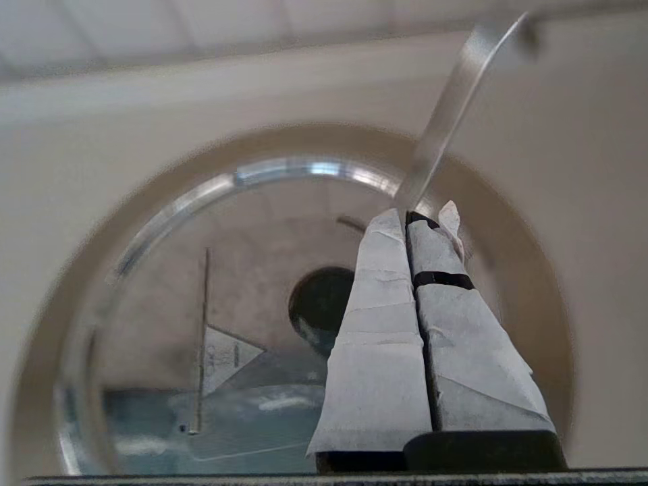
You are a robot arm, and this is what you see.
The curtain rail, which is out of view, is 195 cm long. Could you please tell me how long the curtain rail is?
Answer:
The curtain rail is 195 cm long.
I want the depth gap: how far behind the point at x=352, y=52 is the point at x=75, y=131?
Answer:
4.8 centimetres.
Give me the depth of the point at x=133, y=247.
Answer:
29.0 centimetres.
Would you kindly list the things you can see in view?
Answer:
I can see two tape-wrapped gripper fingers, a shiny metallic strip, a round metal basin or tray, a dark round shape, a thin rod-like item and a small pale triangular piece.
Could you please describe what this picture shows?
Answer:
A gripper with its fingers wrapped in whitish tape holds a thin, shiny metallic strip above a round, reflective metal surface that looks like a basin or tray.
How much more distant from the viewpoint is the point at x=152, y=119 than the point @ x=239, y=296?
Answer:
8.2 centimetres.
